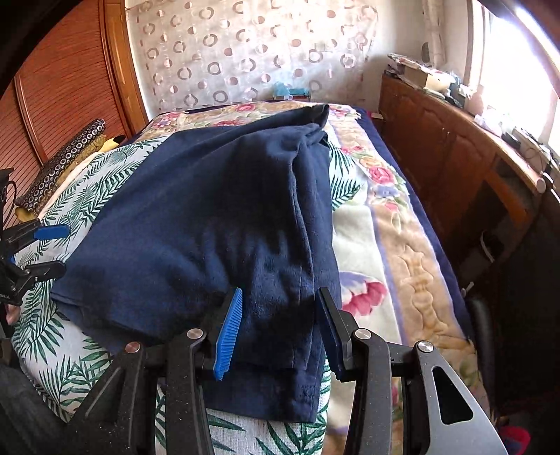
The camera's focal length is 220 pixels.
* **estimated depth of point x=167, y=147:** 304 millimetres
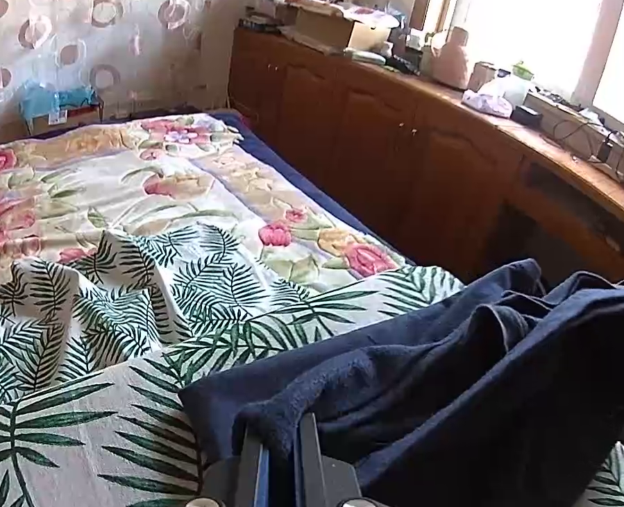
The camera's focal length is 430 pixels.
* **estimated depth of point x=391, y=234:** 1494 millimetres
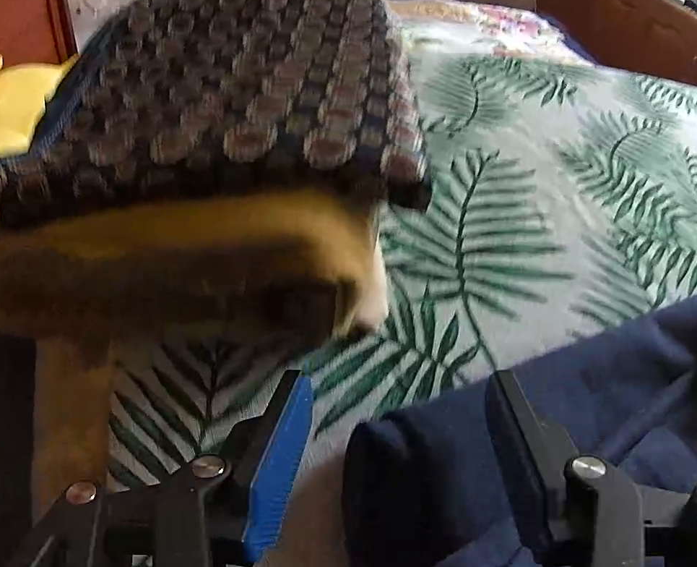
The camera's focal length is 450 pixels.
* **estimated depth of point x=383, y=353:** 160 millimetres
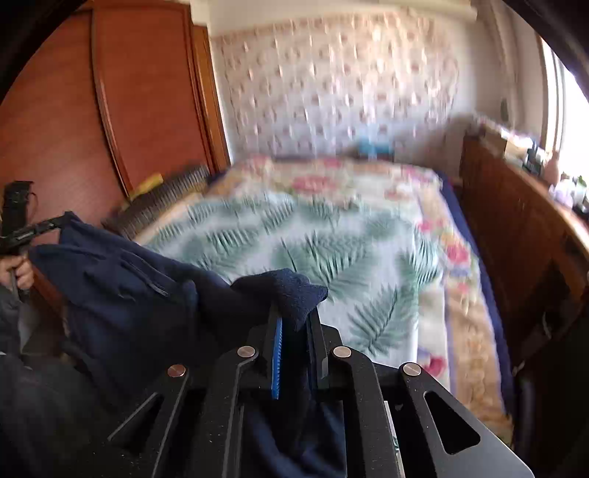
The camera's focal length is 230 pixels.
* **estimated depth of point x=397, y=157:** 1783 millimetres
